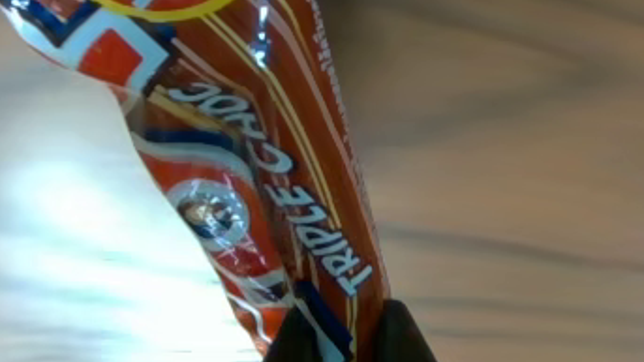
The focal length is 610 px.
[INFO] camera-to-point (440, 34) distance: 6.7 inches
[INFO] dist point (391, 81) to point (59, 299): 4.5 inches
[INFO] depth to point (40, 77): 6.4 inches
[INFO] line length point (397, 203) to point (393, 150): 0.6 inches
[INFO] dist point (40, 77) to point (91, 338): 3.1 inches
